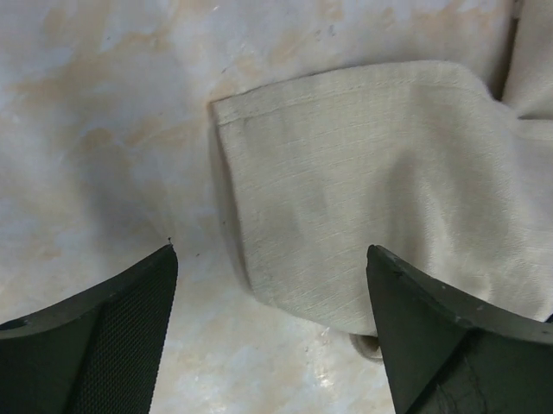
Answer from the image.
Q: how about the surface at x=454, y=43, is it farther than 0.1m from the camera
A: Yes
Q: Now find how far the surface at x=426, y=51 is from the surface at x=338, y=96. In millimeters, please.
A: 56mm
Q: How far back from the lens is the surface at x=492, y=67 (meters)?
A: 0.206m
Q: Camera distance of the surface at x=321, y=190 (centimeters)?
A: 17.9cm
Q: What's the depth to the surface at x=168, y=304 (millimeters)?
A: 134mm
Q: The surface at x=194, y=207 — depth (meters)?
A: 0.155m
